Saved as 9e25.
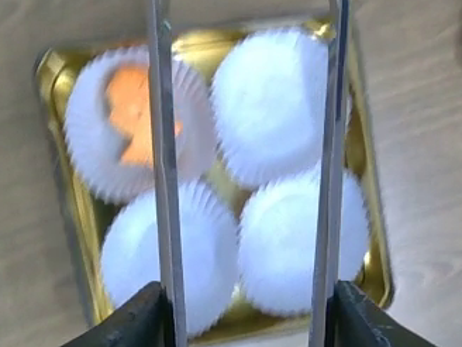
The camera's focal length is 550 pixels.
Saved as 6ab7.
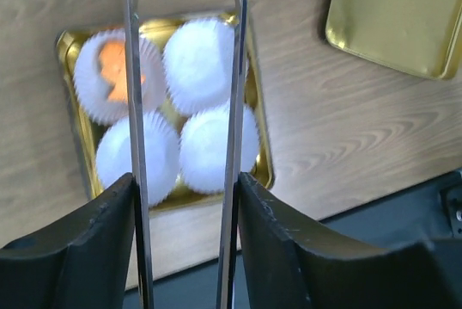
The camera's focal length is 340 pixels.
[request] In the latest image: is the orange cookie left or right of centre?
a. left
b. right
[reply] a
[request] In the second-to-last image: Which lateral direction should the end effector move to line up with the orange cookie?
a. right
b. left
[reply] b
